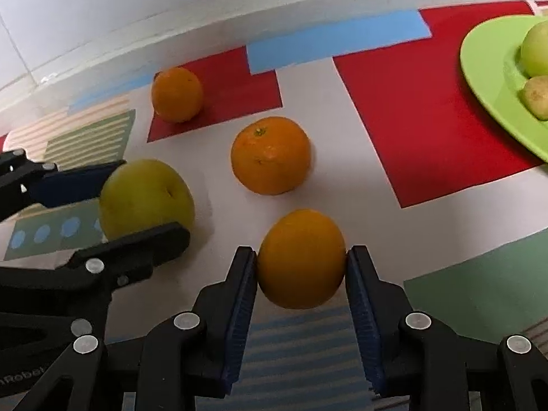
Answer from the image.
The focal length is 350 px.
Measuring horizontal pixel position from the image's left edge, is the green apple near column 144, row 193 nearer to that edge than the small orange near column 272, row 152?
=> yes
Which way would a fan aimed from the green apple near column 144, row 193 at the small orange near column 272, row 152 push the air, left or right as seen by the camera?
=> right
